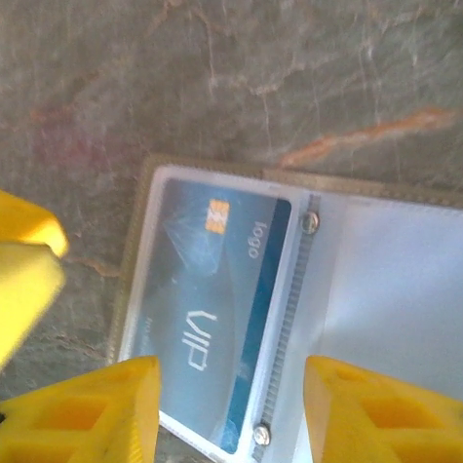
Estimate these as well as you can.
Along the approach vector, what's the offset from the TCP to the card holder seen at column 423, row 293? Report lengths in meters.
0.016 m.
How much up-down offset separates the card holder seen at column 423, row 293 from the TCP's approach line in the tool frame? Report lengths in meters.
Up: 0.012 m.
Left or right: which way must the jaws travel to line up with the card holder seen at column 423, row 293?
Right.
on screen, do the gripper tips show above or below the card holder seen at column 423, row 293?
Below.
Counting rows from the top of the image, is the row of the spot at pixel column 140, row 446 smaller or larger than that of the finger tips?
Larger.
